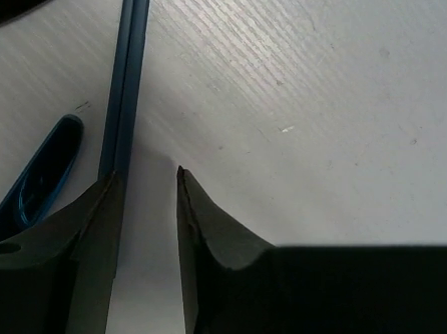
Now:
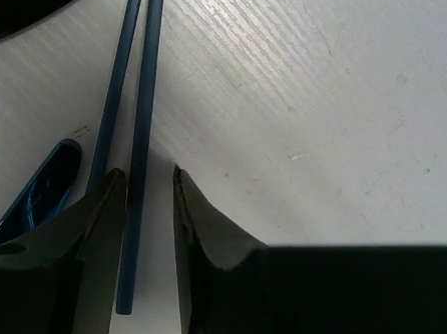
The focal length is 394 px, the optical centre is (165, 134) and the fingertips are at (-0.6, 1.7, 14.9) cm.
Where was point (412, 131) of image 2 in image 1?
[397, 103]
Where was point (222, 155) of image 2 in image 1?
[216, 128]
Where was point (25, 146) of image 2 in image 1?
[30, 121]
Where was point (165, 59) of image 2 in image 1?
[160, 38]
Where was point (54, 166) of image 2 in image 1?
[57, 140]
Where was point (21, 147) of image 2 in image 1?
[26, 122]
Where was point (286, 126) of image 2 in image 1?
[275, 100]
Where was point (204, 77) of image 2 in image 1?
[196, 54]
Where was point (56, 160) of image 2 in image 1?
[59, 134]
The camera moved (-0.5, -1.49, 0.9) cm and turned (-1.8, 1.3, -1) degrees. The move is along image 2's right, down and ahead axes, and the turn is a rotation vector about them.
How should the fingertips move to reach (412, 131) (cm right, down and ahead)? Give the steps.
Match in image 1: (397, 103)
Lens distortion: small
Without the rotation = (397, 103) rotated by (1.8, -1.3, 1) degrees = (386, 95)
Parallax in y = 95 - 131 = -36 px
Pixels from centre = 95 - 134 = -39 px
Depth = (focal length × move down - pixels from centre × move ahead) / parallax = (394 × (-1.49) - (-39) × 0.9) / (-36) = (-587.06 - (-35.1)) / (-36) = -551.96 / (-36) = 15.3 cm
Right of the camera = (x - centre x) × depth / focal length = (412 - 165) × 15.3 / 394 = 9.6 cm
Down from the camera = (y - centre y) × depth / focal length = (131 - 134) × 15.3 / 394 = -0.1 cm
From the fingertips = (right, down, depth) - fingertips = (9.6, -0.1, 15.3) - (-0.6, 1.7, 14.9) = (10.2, -1.8, 0.4) cm
If I closed now, would that point be between the fingertips? no
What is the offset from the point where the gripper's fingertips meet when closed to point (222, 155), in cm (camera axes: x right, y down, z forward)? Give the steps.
Match in image 1: (216, 128)
Lens distortion: small
Without the rotation = (216, 128) rotated by (1.8, -1.3, 1) degrees = (207, 116)
Parallax in y = 116 - 155 = -39 px
Pixels from centre = 116 - 134 = -18 px
Depth = (focal length × move down - pixels from centre × move ahead) / parallax = (394 × (-1.49) - (-18) × 0.9) / (-39) = (-587.06 - (-16.2)) / (-39) = -570.86 / (-39) = 14.6 cm
Right of the camera = (x - centre x) × depth / focal length = (222 - 165) × 14.6 / 394 = 2.1 cm
Down from the camera = (y - centre y) × depth / focal length = (155 - 134) × 14.6 / 394 = 0.8 cm
From the fingertips = (right, down, depth) - fingertips = (2.1, 0.8, 14.6) - (-0.6, 1.7, 14.9) = (2.7, -0.9, -0.3) cm
If I closed now, would that point be between the fingertips? maybe
